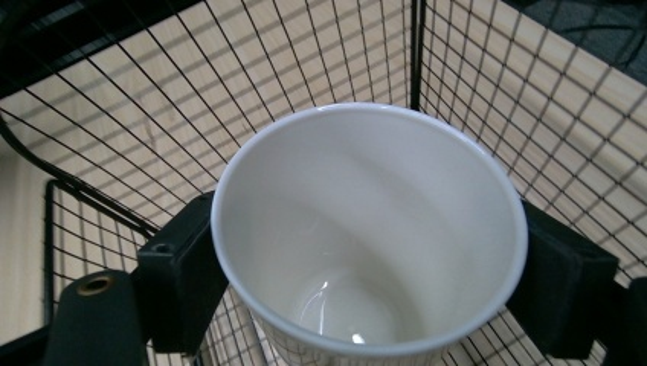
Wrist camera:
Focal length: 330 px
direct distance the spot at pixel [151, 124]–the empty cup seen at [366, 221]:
27.2 cm
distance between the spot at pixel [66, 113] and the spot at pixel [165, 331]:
38.4 cm
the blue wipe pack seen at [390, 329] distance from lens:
not in this picture
